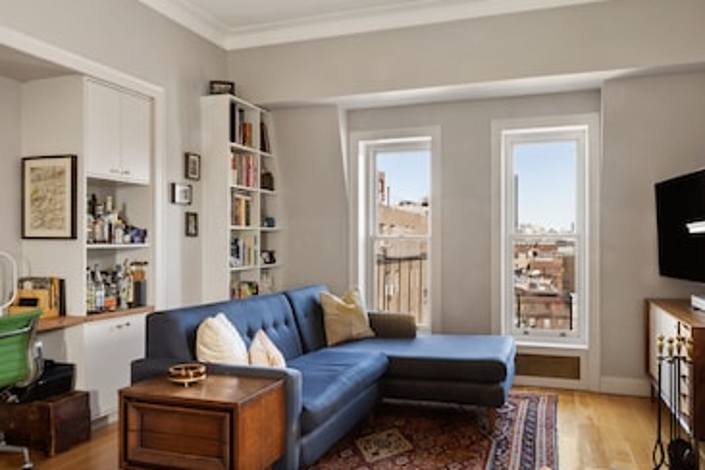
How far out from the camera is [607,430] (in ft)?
12.1

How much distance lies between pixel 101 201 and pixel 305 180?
1.87 metres

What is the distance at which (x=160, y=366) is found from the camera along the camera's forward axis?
2.82m

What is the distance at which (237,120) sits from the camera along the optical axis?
196 inches

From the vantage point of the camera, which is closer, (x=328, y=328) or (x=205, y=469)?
(x=205, y=469)

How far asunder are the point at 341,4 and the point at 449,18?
0.86 m

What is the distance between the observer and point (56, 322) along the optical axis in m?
3.53

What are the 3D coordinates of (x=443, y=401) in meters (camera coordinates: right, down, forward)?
(0.58, 1.07, 3.66)

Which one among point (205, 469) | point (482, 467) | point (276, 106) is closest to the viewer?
point (205, 469)

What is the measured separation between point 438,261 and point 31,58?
133 inches

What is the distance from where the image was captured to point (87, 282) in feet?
12.6

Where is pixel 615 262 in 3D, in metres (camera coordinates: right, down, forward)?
(2.05, 0.22, 4.48)

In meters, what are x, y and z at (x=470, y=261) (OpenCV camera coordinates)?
(1.03, 0.23, 5.01)

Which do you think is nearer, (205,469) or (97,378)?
(205,469)

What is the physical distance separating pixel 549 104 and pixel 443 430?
9.24 ft

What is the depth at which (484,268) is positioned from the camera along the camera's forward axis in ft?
16.3

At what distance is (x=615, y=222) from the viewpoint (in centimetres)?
447

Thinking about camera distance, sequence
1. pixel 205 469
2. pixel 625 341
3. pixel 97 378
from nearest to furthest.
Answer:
1. pixel 205 469
2. pixel 97 378
3. pixel 625 341

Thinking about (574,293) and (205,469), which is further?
(574,293)

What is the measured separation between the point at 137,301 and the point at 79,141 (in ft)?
4.00

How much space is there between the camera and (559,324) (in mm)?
4912

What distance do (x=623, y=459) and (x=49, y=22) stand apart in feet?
13.7

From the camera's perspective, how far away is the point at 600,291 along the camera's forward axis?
4.55 metres
